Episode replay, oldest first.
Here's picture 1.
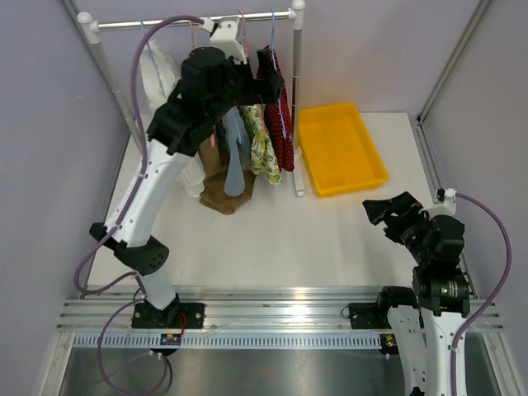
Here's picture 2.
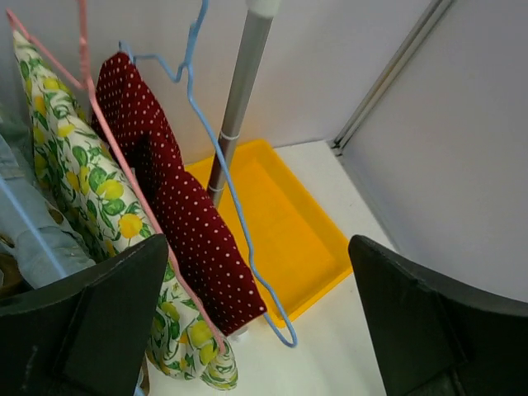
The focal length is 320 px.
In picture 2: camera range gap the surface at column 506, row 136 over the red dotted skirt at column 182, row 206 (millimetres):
296
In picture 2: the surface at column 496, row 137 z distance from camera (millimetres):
616
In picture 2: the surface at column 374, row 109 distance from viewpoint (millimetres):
841
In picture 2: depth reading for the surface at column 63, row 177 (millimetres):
312
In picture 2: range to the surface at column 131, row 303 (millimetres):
106
